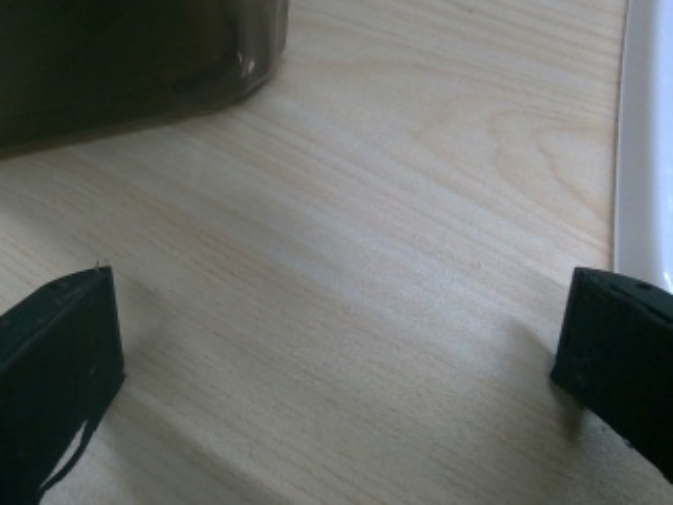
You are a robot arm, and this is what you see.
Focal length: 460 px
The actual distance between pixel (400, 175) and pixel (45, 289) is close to 8.7 cm.
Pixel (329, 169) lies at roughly 12.1 cm from the camera.
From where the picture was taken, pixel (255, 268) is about 10.7 cm away.
